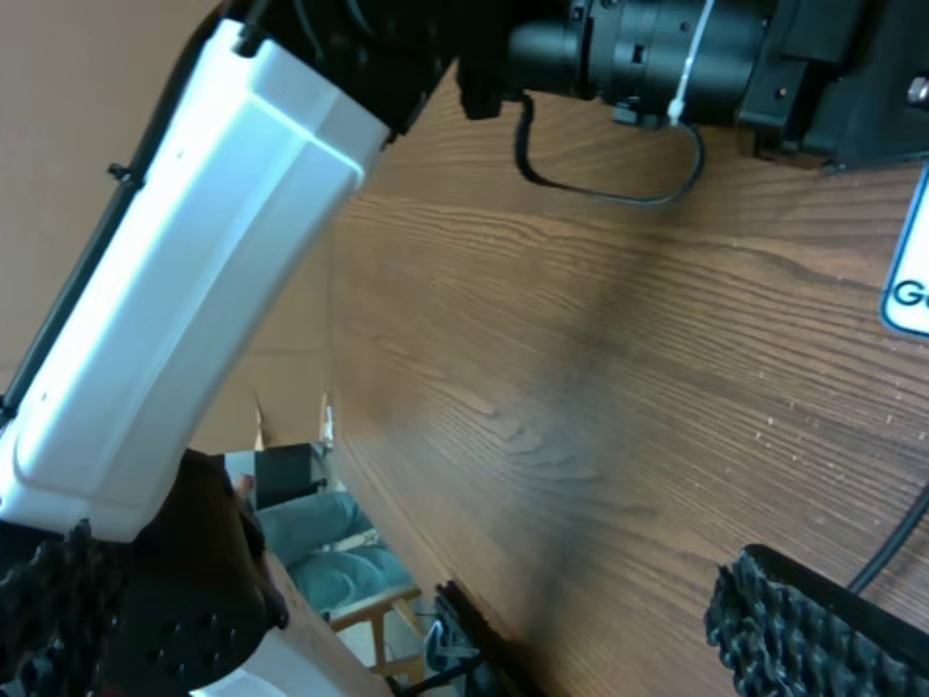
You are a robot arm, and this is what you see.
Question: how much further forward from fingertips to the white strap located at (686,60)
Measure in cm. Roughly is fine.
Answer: 15 cm ahead.

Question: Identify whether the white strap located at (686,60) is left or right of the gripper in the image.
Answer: For the white strap located at (686,60), it's right.

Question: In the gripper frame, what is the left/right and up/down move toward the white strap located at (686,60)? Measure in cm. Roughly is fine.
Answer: Shift 8 cm to the right and 7 cm up.

